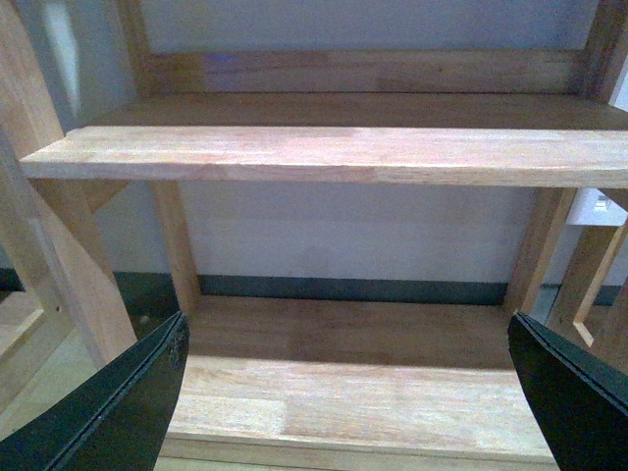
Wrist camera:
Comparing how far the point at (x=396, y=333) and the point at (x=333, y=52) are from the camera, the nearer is the point at (x=333, y=52).
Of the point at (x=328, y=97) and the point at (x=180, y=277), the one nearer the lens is the point at (x=328, y=97).
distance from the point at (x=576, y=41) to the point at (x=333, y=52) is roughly 335 mm
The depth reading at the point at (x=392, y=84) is 541 mm.
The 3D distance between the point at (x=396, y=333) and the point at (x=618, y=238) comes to 376 mm.
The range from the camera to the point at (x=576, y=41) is 532 mm.
